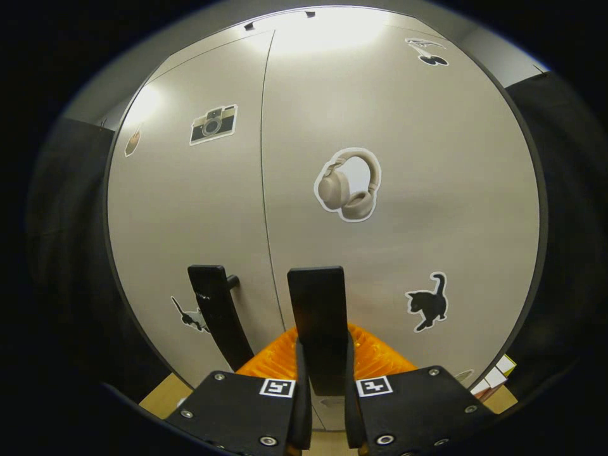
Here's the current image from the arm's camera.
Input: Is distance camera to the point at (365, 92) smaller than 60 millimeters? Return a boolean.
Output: false
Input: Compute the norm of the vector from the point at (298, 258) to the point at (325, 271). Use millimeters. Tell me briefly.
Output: roughly 54 millimeters
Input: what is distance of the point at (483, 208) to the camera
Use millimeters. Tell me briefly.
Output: Around 126 millimeters.
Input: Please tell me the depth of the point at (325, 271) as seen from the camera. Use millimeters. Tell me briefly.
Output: 108 millimeters, roughly.
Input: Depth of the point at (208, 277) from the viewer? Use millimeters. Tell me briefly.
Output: Estimated at 126 millimeters.
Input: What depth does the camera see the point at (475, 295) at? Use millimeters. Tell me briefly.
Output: 132 millimeters from the camera.
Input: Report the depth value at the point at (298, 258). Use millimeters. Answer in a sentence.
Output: It's about 160 millimeters away.
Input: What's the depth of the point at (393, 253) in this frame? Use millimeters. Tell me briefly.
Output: 145 millimeters.
